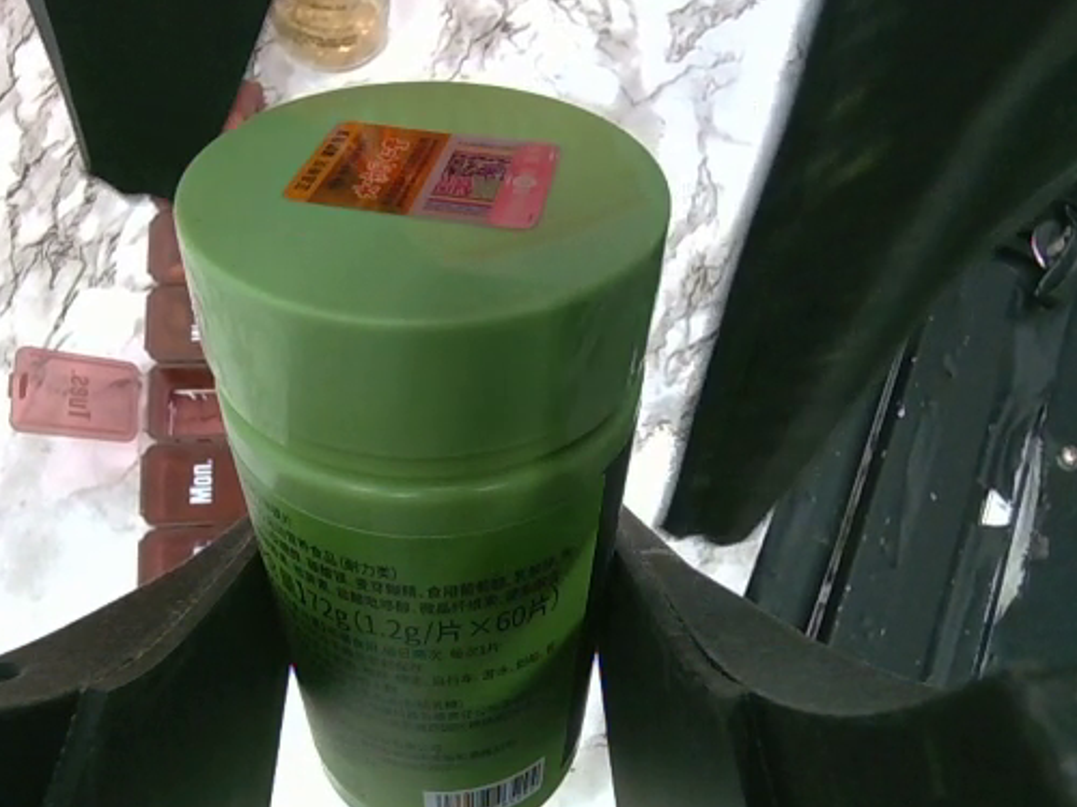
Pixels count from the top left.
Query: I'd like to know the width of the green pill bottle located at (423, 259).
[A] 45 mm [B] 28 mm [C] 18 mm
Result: [A] 45 mm
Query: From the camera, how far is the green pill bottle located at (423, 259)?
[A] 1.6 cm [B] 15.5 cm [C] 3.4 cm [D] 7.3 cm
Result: [D] 7.3 cm
